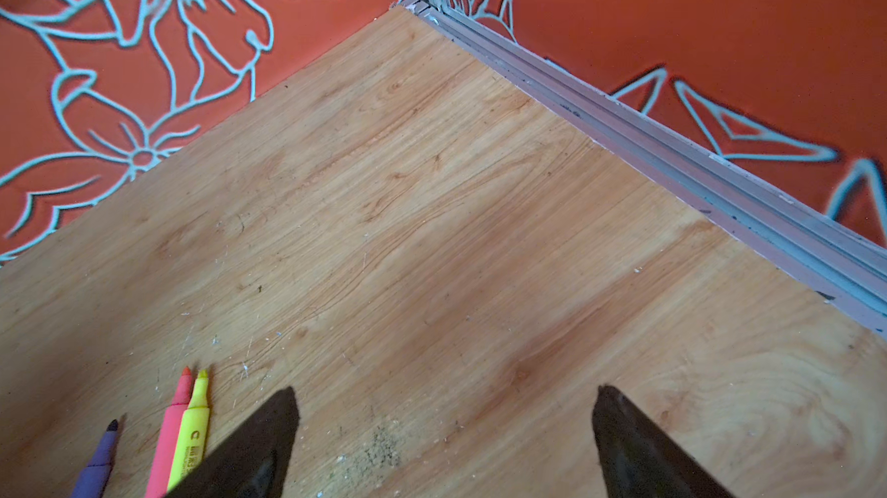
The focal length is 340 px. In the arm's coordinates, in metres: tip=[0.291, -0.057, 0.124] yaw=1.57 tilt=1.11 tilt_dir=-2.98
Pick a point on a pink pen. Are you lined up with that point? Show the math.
Pink pen: pixel (183, 391)
Spot straight below the gripper: (506, 433)
Offset right in the image: about -0.227 m
Offset up in the image: about 0.029 m
Image right, in the arm's axes = (cos(yaw), sin(yaw)) = (cos(1.57), sin(1.57)) = (0.001, 1.000)
Image up, in the arm's axes = (-sin(yaw), cos(yaw)) = (-1.000, 0.001)
Move = offset right * image right + offset up * image up = -0.227 * (0.001, 1.000) + 0.029 * (-1.000, 0.001) = (-0.029, -0.227) m
New position = tip + move = (0.291, -0.057) + (-0.029, -0.227) = (0.262, -0.284) m
Length of the move = sqrt((-0.029)^2 + (-0.227)^2) = 0.229 m
Lined up (within 0.02 m)? 0.229 >= 0.02, so no
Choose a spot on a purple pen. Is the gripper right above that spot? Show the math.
Purple pen: pixel (86, 495)
Spot straight below the gripper: (506, 433)
Offset right in the image: about -0.280 m
Offset up in the image: about -0.026 m
Image right, in the arm's axes = (cos(yaw), sin(yaw)) = (cos(1.57), sin(1.57)) = (0.001, 1.000)
Image up, in the arm's axes = (-sin(yaw), cos(yaw)) = (-1.000, 0.001)
Move = offset right * image right + offset up * image up = -0.280 * (0.001, 1.000) + (-0.026) * (-1.000, 0.001) = (0.026, -0.280) m
New position = tip + move = (0.291, -0.057) + (0.026, -0.280) = (0.317, -0.337) m
Length of the move = sqrt(0.026^2 + (-0.280)^2) = 0.281 m
Lined up (within 0.02 m)? 0.281 >= 0.02, so no
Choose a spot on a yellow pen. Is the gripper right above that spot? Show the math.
Yellow pen: pixel (189, 447)
Spot straight below the gripper: (506, 433)
Offset right in the image: about -0.203 m
Offset up in the image: about -0.003 m
Image right, in the arm's axes = (cos(yaw), sin(yaw)) = (cos(1.57), sin(1.57)) = (0.001, 1.000)
Image up, in the arm's axes = (-sin(yaw), cos(yaw)) = (-1.000, 0.001)
Move = offset right * image right + offset up * image up = -0.203 * (0.001, 1.000) + (-0.003) * (-1.000, 0.001) = (0.003, -0.203) m
New position = tip + move = (0.291, -0.057) + (0.003, -0.203) = (0.294, -0.260) m
Length of the move = sqrt(0.003^2 + (-0.203)^2) = 0.203 m
Lined up (within 0.02 m)? 0.203 >= 0.02, so no
